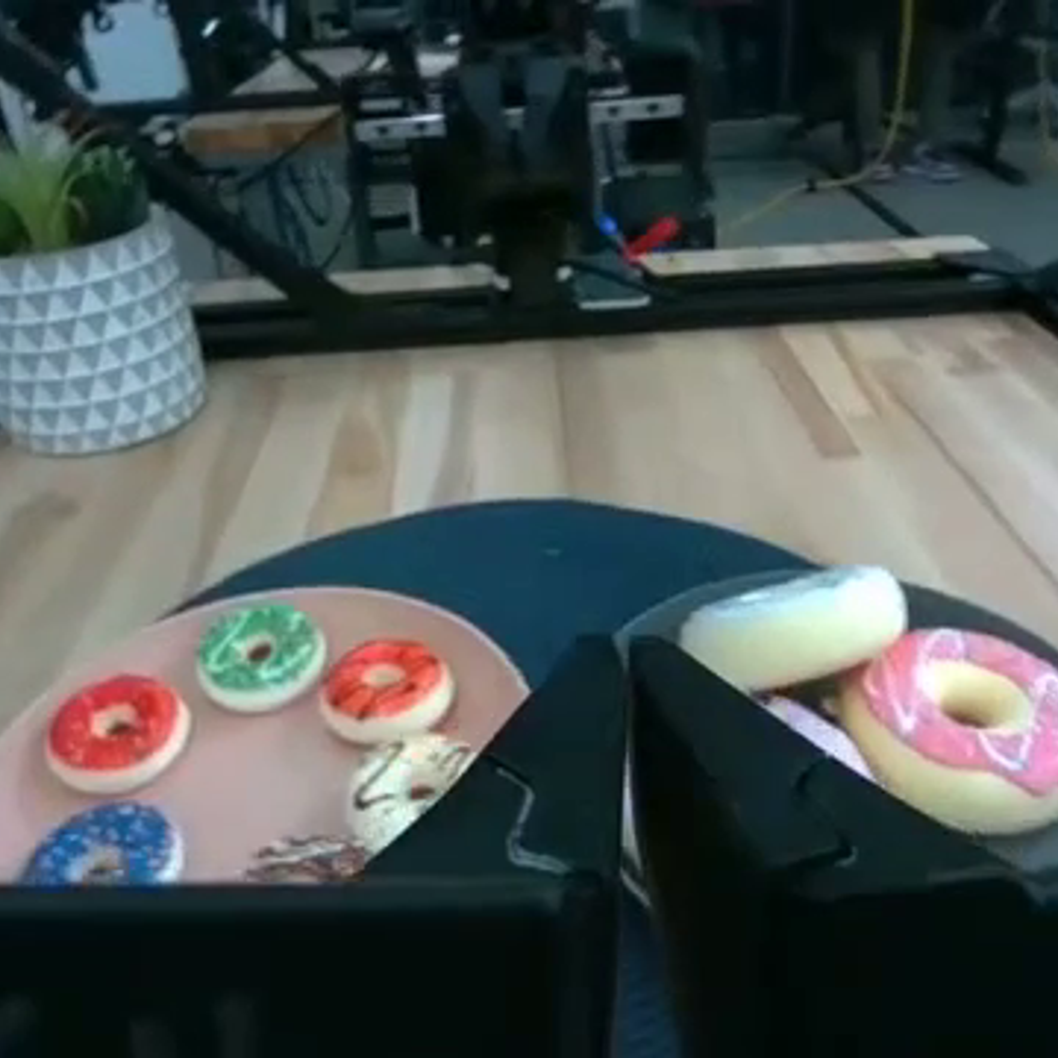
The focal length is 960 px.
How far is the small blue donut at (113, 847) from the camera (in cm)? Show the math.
Real size ≈ 4.6 cm
Edge pixels: (38, 846), (179, 842)
Size in pixels = sqrt((179 - 38)^2 + (846 - 842)^2) = 141 px
Distance = focal length * real size / size in pixels = 960 * 4.6 / 141 = 31.3 cm
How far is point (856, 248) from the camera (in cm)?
82.8
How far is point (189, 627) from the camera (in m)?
0.392
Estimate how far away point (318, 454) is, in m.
0.568
